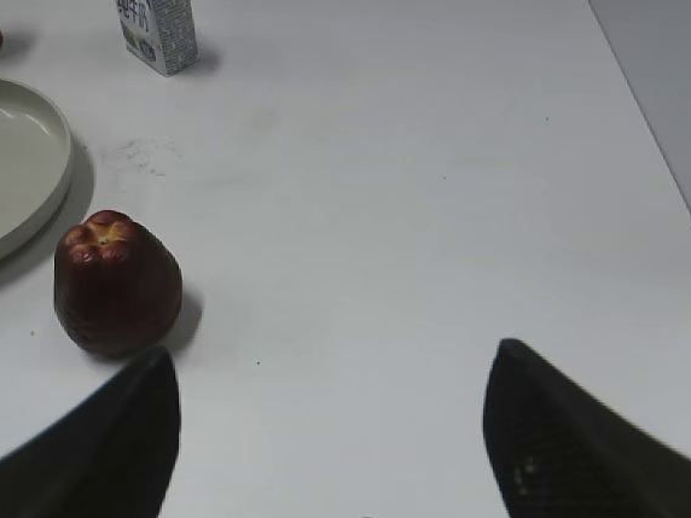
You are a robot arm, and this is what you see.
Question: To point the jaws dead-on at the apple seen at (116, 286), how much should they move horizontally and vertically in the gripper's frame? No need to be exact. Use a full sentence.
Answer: Aligning the claw with the apple seen at (116, 286) in the gripper frame takes 11 centimeters left and 7 centimeters down.

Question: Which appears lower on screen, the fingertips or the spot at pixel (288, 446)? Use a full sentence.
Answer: The spot at pixel (288, 446) is lower in the 2D image.

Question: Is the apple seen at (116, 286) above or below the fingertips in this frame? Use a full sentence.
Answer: The apple seen at (116, 286) appears above the fingertips in the frame.

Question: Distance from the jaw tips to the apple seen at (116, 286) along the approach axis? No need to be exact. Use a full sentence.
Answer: The fingertips would draw even with the apple seen at (116, 286) after a forward move of 19 centimeters.

